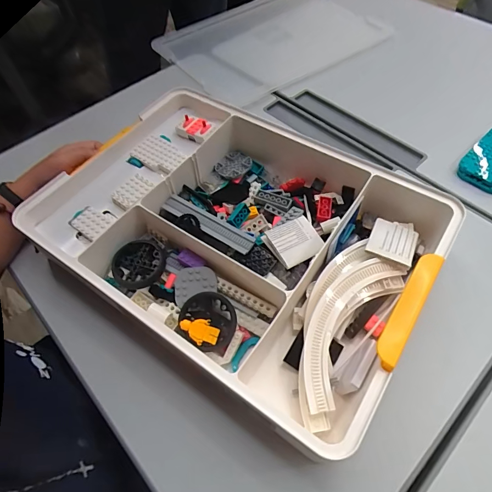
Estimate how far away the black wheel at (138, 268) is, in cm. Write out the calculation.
Opposite edges: (111, 264), (165, 264)
Physical size ~ 6.2 cm
Size in pixels = 165 - 111 = 54 px
Focal length ~ 350 px
Distance = focal length * physical size / size in pixels = 350 * 6.2 / 54 = 40.2 cm
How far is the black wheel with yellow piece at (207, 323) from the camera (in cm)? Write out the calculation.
Opposite edges: (206, 291), (206, 352)
Physical size ~ 6.3 cm
Size in pixels = 352 - 291 = 61 px
Distance = focal length * physical size / size in pixels = 350 * 6.3 / 61 = 36.1 cm
